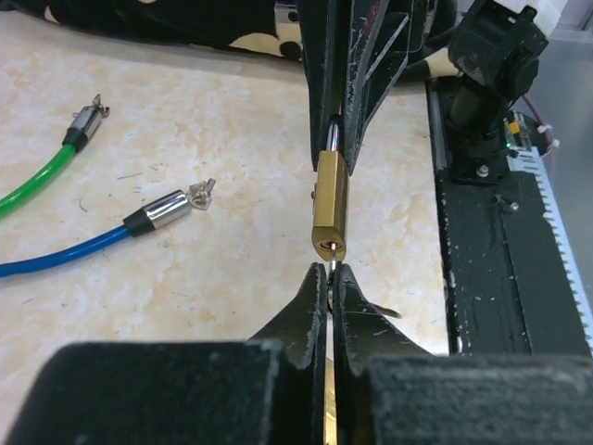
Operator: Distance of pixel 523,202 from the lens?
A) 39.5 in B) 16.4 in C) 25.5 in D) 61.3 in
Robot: B
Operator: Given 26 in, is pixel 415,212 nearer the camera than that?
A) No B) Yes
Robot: B
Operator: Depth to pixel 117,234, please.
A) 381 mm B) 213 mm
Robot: A
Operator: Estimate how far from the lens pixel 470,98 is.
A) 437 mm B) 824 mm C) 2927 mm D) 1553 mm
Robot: A
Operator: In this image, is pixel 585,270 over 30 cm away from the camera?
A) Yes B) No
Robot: A
